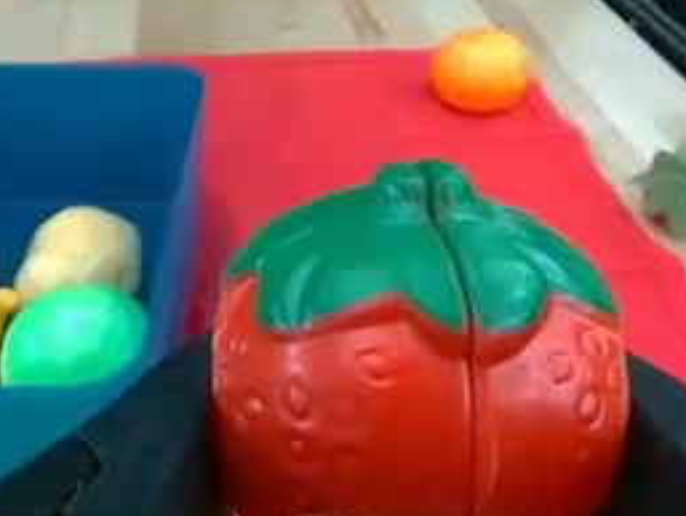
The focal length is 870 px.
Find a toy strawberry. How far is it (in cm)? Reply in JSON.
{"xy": [420, 391], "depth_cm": 7.5}
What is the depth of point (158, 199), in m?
0.39
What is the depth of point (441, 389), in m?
0.07
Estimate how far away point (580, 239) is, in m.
0.38
